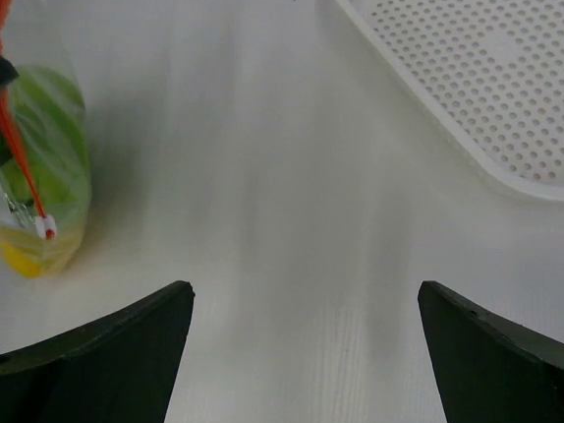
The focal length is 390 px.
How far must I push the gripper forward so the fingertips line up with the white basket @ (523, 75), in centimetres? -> 26.9 centimetres or so.
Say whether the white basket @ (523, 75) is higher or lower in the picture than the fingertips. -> In the picture, the white basket @ (523, 75) appears higher than the fingertips.
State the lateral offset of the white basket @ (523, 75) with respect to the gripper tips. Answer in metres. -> About 0.204 metres to the right.
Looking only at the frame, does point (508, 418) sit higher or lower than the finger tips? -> In the frame, point (508, 418) appears lower than the finger tips.
